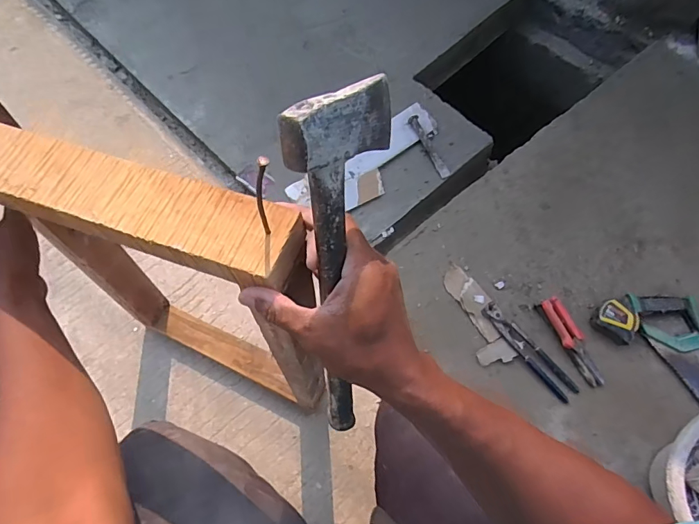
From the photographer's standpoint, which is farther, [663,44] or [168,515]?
[663,44]

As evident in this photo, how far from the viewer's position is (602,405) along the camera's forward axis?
0.800 meters

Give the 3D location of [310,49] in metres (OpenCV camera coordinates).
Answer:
(-0.107, -0.583, 1.223)

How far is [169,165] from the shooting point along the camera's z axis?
1047 mm

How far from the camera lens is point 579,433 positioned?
778 mm

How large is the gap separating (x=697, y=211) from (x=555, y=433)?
2.158 ft

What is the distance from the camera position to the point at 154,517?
417 millimetres

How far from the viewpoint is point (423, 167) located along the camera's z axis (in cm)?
102.3

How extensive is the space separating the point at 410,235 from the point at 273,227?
69.0cm

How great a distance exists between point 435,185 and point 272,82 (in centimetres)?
52.6

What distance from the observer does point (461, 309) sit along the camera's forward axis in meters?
0.889

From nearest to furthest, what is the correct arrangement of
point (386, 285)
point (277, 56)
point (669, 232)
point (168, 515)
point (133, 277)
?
1. point (386, 285)
2. point (168, 515)
3. point (133, 277)
4. point (669, 232)
5. point (277, 56)

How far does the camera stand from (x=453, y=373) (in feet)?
2.830

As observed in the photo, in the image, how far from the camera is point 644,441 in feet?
2.543

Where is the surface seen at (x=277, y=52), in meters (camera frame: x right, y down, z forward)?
(-0.200, -0.578, 1.229)

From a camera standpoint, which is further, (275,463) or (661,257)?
(661,257)

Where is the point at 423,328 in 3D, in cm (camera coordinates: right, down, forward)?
(15.1, 13.5, 89.8)

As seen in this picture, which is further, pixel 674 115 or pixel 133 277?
pixel 674 115

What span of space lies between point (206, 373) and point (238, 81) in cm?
77.4

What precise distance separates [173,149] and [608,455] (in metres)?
1.122

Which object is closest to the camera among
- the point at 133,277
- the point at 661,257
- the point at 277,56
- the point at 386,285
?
the point at 386,285

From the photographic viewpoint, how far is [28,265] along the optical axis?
42.6 centimetres

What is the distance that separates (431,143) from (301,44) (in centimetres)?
50.1
